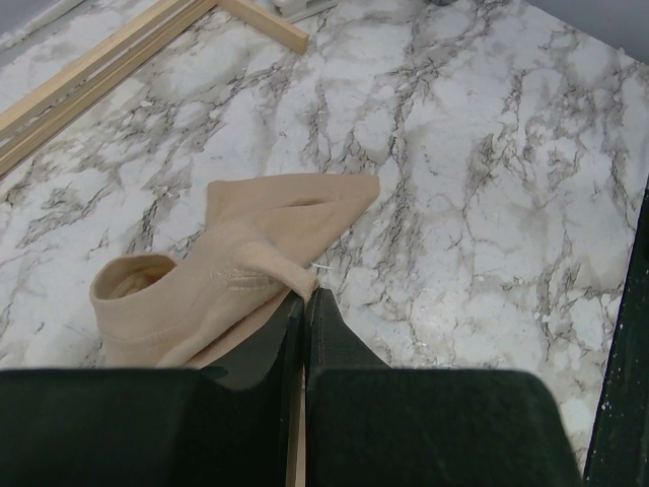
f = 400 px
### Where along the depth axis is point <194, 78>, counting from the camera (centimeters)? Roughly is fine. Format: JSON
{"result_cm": 46}

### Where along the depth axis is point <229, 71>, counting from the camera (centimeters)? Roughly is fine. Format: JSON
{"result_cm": 47}

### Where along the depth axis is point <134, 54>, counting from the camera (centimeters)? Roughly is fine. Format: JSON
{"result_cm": 43}

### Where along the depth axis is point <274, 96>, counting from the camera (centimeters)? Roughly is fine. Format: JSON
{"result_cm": 46}

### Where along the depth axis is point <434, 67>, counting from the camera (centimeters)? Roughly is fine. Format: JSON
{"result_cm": 53}

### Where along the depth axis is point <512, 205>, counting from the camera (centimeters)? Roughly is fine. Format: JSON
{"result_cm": 46}

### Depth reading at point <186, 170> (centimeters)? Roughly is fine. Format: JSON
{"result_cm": 41}

